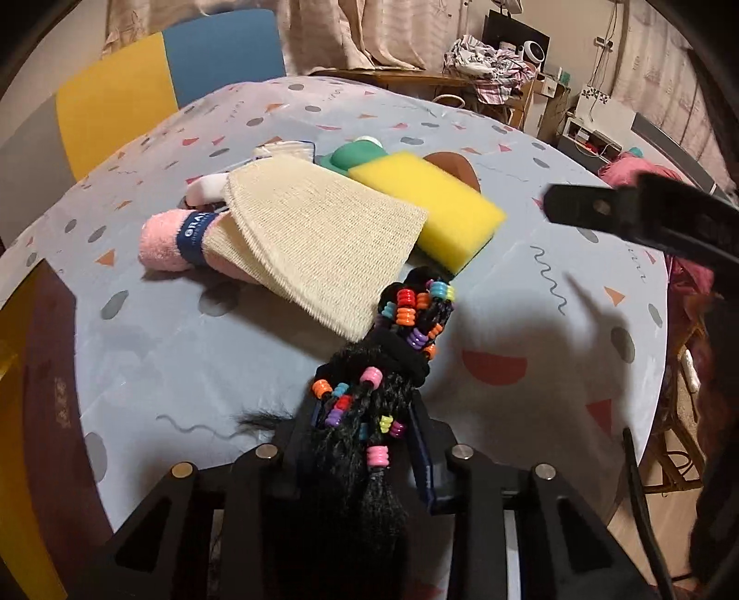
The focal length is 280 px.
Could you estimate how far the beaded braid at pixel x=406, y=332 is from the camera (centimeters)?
11.8 cm
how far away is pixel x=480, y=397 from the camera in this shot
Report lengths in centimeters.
13.1 cm
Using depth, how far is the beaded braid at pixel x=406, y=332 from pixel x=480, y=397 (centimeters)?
5.4 cm
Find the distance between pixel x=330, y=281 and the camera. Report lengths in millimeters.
125 mm
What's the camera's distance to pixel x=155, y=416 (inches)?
4.6 in
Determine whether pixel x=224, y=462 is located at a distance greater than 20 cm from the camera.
no
